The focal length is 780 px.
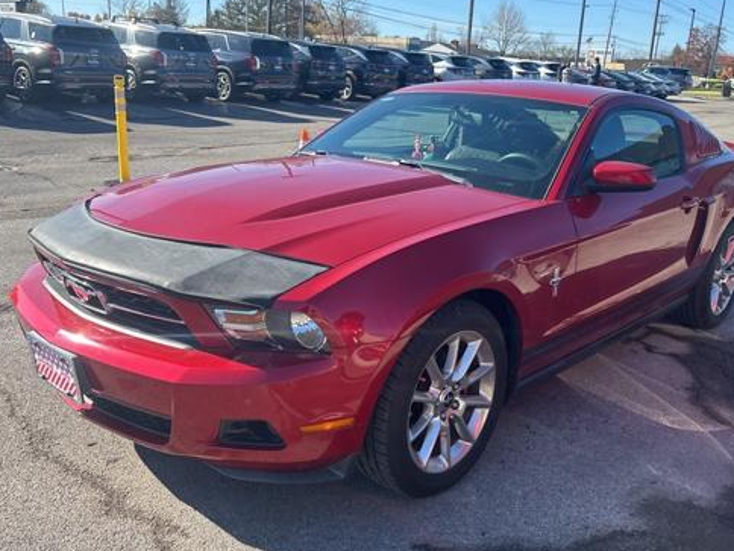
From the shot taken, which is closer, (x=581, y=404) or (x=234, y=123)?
(x=581, y=404)

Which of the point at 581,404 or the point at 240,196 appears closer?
the point at 240,196

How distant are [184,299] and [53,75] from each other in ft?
51.4

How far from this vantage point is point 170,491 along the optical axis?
3087 mm

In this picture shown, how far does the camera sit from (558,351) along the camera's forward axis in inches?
141

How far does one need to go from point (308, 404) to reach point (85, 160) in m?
9.84

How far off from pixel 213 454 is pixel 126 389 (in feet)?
1.20

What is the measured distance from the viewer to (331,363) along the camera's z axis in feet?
8.33

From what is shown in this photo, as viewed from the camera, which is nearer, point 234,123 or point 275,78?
point 234,123

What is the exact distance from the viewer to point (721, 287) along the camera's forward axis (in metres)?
5.31

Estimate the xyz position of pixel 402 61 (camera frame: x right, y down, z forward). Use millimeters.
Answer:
(1254, -7484, 27046)

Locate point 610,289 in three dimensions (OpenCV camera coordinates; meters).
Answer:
(1.22, 0.07, 3.84)

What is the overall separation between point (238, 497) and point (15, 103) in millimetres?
15938

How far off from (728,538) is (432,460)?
3.87 feet

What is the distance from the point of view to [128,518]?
115 inches

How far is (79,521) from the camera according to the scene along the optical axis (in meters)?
2.89

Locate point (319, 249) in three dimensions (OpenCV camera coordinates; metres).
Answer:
(-0.17, -0.09, 2.72)

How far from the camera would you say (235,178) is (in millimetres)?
3570

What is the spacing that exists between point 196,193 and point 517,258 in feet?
4.49

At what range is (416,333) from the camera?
8.97ft

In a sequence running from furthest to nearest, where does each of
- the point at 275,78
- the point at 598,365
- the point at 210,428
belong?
1. the point at 275,78
2. the point at 598,365
3. the point at 210,428

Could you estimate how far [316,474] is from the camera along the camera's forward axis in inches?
106

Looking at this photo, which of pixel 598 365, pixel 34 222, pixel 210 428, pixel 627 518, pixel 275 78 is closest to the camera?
pixel 210 428
